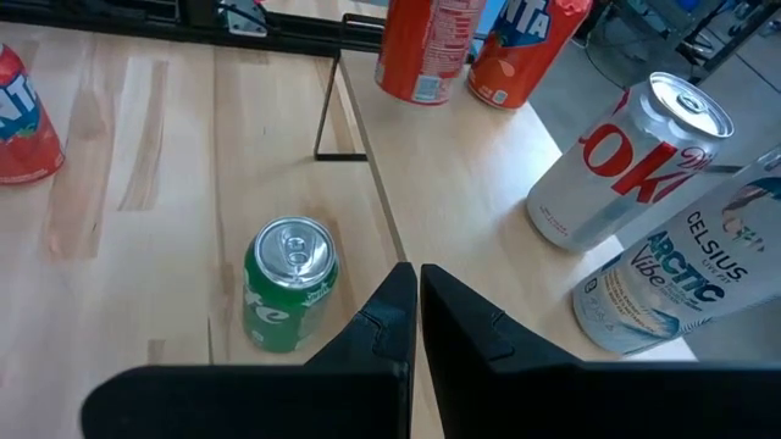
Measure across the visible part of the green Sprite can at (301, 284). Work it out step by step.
Physical size ≈ 6.0 cm
Edges: (243, 284), (334, 284)
Size in pixels = 334 - 243 = 91 px
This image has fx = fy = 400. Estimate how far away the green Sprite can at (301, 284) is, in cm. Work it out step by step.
Distance from the camera = focal length × physical size / size in pixels = 400 × 6.0 / 91 = 26.4 cm
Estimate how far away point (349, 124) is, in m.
0.532
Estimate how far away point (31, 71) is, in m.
0.432
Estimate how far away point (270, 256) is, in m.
0.253
